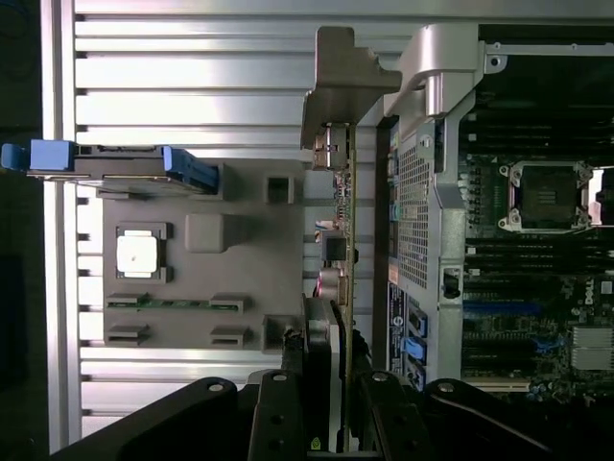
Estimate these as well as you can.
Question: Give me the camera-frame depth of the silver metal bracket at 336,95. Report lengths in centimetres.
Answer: 11.4

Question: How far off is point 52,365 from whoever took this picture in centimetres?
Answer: 42.2

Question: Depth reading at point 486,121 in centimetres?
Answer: 38.6

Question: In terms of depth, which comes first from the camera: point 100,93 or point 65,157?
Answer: point 65,157

